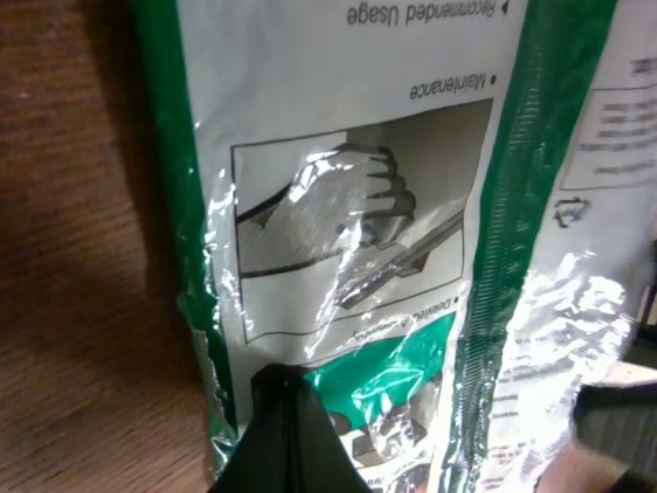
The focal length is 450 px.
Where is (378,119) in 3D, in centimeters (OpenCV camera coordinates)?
(0.8, -2.1, 7.4)

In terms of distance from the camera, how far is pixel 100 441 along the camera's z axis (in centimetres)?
7.6

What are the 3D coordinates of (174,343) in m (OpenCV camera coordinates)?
(-0.028, 0.017, 0.078)

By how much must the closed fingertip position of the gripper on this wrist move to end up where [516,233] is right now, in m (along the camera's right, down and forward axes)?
(0.055, -0.037, 0.018)

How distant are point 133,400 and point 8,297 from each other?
2.9cm

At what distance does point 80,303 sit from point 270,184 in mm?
35

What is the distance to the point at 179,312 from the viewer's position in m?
0.076

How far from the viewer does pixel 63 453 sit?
7.3cm

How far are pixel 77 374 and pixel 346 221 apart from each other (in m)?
0.051

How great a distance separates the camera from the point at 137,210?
0.215 feet

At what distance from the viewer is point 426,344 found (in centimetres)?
10.8

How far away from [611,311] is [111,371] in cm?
15.0

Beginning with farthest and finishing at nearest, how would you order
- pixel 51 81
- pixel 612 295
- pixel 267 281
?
pixel 612 295
pixel 267 281
pixel 51 81

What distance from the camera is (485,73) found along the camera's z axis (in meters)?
0.084

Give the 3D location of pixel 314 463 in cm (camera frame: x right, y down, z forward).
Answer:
(-0.2, 3.1, 6.3)

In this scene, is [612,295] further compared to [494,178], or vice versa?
[612,295]

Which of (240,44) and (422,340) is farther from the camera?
(422,340)

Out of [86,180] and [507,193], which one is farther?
[507,193]

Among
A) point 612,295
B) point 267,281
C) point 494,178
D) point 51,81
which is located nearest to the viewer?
point 51,81

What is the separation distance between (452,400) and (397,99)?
91 millimetres

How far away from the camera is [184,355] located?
0.080 metres

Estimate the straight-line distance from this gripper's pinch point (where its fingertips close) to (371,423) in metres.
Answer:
0.026

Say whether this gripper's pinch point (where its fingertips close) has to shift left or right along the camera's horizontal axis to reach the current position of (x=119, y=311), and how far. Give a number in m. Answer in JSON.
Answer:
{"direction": "left", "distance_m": 0.025}

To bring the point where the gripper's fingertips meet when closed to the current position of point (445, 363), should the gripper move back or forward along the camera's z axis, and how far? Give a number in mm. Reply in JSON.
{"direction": "forward", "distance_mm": 24}

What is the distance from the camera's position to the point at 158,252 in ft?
0.229

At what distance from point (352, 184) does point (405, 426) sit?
0.243 ft

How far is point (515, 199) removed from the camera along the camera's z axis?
0.349 feet
